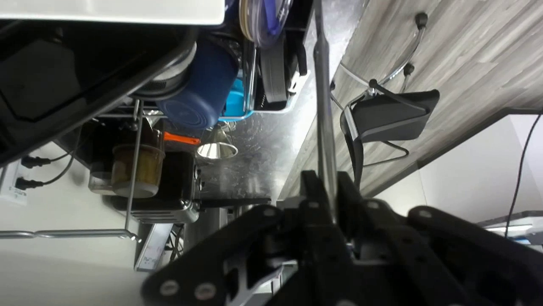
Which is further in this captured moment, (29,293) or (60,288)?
(60,288)

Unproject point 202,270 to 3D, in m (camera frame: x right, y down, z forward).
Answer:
(-0.020, 0.033, 0.089)

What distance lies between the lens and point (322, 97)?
17.0 centimetres

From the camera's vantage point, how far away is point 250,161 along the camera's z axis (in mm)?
1166

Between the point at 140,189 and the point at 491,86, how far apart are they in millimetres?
2806

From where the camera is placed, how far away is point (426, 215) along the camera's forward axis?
11.9cm

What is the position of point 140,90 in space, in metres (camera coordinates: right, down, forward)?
(-0.133, -0.065, 0.316)

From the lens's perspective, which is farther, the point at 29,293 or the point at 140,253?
the point at 140,253

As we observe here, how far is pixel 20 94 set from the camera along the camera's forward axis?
0.26 metres

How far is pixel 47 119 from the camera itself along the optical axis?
25.3 centimetres

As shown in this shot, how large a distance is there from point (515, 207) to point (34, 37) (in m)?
3.34

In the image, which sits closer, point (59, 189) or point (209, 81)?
point (209, 81)

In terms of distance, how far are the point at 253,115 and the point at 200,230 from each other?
1.02 m

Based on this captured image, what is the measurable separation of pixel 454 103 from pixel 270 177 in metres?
2.21

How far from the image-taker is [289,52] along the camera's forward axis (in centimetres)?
33.3

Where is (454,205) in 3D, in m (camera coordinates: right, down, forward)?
(2.036, 0.573, 3.465)

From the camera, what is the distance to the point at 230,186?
4.839ft

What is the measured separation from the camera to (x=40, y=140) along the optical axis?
0.763 ft

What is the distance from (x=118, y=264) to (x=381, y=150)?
317.7 cm

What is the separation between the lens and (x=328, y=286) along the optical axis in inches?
2.95

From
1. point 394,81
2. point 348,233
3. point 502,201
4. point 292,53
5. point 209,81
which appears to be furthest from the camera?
point 502,201

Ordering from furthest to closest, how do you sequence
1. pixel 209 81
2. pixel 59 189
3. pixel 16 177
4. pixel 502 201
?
1. pixel 502 201
2. pixel 59 189
3. pixel 16 177
4. pixel 209 81

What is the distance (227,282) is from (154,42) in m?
0.21
